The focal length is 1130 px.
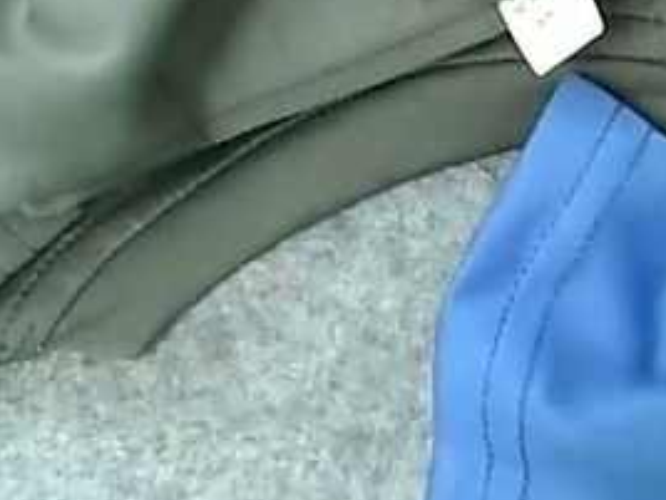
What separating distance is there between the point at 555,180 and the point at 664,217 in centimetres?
1.9

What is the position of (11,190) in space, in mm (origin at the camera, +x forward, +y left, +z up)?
(174, 46, 8)

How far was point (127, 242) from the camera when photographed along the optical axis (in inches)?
7.87

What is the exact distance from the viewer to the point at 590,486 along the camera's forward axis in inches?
6.85

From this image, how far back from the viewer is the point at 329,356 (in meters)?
0.199

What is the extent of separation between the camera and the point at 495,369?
18.5cm

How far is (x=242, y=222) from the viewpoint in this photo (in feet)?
0.656

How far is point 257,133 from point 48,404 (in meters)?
0.060

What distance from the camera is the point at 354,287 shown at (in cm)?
19.9

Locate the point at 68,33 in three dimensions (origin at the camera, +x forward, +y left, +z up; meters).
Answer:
(0.176, 0.038, 0.031)

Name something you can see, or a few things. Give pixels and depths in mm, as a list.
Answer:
- small white label [547,16]: 177 mm

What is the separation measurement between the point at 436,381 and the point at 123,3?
0.250 ft

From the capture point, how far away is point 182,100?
18.7 cm

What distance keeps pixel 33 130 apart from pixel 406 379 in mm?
72

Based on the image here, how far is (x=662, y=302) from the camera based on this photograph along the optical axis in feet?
0.595
